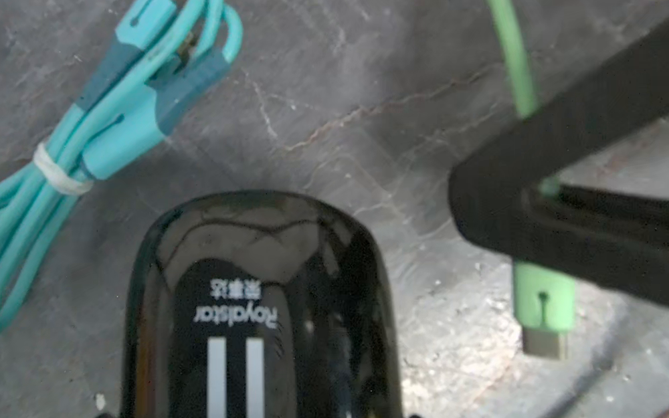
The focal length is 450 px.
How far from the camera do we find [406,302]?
0.422ft

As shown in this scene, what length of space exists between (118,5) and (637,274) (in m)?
0.128

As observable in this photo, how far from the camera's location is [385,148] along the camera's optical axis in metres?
0.126

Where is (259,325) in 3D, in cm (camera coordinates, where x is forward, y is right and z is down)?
(7.9, -1.4, 1.9)

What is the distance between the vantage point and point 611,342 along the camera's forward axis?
137mm

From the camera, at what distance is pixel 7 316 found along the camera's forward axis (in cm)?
10.5

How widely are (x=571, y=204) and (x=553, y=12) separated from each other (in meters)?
0.063

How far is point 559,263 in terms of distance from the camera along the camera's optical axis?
3.45 inches

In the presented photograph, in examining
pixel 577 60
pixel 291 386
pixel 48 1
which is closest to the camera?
pixel 291 386

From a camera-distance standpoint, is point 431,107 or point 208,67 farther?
point 431,107

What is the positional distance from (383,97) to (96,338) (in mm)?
100

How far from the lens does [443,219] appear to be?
0.424 feet

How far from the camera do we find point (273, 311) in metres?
0.080

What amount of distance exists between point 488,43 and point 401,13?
25 mm

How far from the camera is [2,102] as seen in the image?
0.110m

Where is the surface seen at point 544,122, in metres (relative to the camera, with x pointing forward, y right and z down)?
(0.082, 0.034, -0.014)

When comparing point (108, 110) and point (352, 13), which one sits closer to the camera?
point (108, 110)
